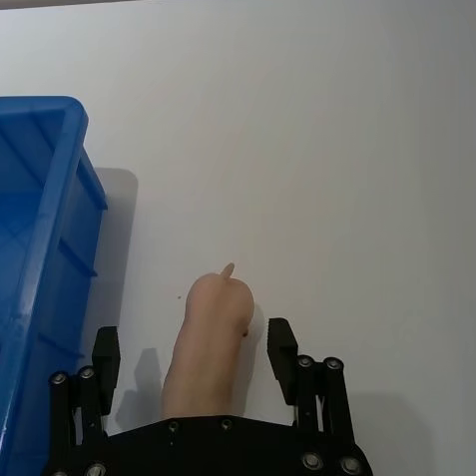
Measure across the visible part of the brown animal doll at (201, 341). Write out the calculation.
True span ~ 2.7 cm
Edge pixels: (179, 336), (239, 350)
Apparent span = sqrt((239 - 179)**2 + (350 - 336)**2) = 62 px
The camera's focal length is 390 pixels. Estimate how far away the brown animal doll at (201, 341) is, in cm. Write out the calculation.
Depth = focal length * true span / apparent span = 390 * 2.7 / 62 = 17.0 cm
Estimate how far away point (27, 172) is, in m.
0.25
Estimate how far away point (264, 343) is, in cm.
20.6
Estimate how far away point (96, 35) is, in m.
0.35
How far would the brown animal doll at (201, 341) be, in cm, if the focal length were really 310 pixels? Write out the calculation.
Depth = focal length * true span / apparent span = 310 * 2.7 / 62 = 13.5 cm
